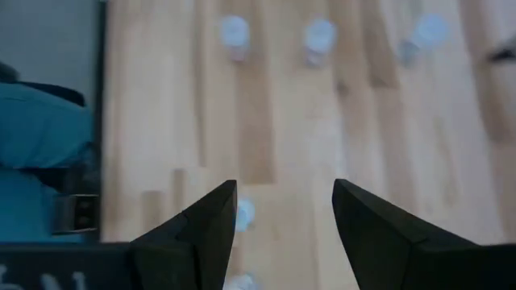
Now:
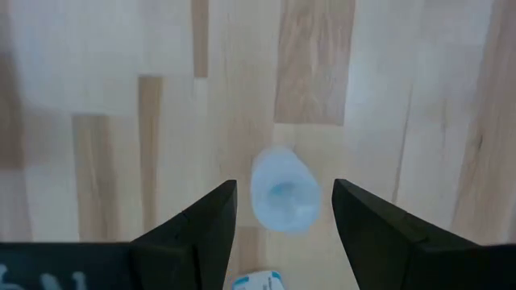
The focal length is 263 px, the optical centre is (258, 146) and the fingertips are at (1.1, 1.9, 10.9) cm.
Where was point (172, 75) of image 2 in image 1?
[188, 167]
